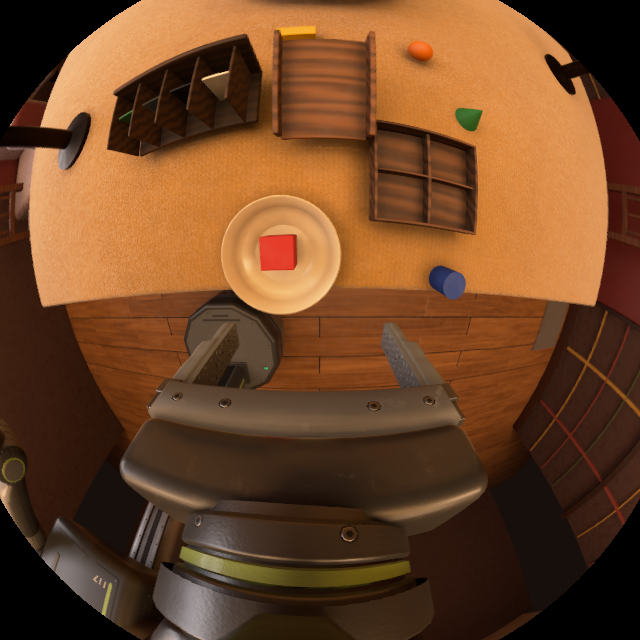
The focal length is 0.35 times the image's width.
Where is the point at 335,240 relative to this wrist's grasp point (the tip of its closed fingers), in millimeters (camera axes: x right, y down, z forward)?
(30, -124, 137)

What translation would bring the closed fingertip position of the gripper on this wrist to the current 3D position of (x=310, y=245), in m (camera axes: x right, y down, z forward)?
(-0.007, -0.131, 0.177)

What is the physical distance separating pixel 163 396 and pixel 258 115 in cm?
38.2

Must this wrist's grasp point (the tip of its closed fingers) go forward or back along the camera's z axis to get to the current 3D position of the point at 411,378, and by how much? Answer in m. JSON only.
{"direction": "back", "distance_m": 0.057}

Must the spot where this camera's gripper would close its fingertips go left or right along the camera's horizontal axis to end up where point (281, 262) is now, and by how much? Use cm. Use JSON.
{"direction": "left", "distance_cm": 4.6}

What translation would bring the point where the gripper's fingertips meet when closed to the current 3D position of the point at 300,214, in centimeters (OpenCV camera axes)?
(-2.2, -17.2, 14.7)

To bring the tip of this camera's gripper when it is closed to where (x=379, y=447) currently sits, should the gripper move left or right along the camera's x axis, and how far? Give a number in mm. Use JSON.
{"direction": "right", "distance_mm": 24}

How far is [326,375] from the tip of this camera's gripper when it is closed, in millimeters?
1264

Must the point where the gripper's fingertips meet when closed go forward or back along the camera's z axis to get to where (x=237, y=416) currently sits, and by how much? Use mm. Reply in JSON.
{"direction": "back", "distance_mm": 101}

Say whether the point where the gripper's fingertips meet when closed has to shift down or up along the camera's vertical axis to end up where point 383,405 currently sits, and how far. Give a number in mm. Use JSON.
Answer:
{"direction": "down", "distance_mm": 18}

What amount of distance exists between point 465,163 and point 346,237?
0.263m

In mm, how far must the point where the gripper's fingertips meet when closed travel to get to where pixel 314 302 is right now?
175

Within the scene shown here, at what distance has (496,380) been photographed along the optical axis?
147.4 cm

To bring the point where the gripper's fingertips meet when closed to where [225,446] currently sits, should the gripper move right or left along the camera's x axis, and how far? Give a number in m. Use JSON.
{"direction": "left", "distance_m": 0.018}

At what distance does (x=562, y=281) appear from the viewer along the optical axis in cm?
35.8

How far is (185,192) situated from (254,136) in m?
0.156

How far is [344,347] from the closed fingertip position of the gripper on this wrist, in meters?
1.152

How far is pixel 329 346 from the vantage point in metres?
1.291

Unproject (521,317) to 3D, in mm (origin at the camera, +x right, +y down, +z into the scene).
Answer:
(1586, -20, 1227)

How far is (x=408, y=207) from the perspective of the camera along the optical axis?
0.295m
